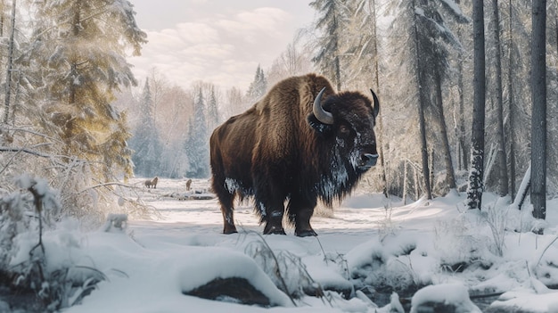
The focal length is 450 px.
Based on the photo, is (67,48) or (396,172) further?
(396,172)

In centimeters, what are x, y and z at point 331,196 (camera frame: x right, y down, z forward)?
(93, 71, 801)

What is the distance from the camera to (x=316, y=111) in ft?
24.4

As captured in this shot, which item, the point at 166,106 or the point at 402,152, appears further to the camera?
the point at 166,106

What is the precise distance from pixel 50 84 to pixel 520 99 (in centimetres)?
2093

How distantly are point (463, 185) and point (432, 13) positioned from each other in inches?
370

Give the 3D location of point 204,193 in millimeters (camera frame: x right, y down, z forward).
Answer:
(-4802, 2415, 29047)

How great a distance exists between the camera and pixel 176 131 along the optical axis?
72.4 metres

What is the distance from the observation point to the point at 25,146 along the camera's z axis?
22.7 feet

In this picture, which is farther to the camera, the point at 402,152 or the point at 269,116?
the point at 402,152

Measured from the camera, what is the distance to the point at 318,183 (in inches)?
312

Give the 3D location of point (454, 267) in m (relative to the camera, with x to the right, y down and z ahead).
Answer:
(2.19, 1.38, 5.62)

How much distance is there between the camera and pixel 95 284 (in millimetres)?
2980

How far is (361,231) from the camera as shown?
30.5 feet

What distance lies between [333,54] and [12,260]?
947 inches

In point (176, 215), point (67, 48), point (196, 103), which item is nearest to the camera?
point (67, 48)

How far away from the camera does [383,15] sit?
22.4 metres

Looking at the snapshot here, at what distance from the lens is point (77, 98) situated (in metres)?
13.5

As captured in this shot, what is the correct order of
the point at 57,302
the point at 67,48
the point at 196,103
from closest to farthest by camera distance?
the point at 57,302 < the point at 67,48 < the point at 196,103

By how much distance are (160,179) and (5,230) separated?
54.1 metres

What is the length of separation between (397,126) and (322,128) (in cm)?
1765

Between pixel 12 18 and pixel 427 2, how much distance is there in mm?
16532

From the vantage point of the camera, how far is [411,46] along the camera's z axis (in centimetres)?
2011
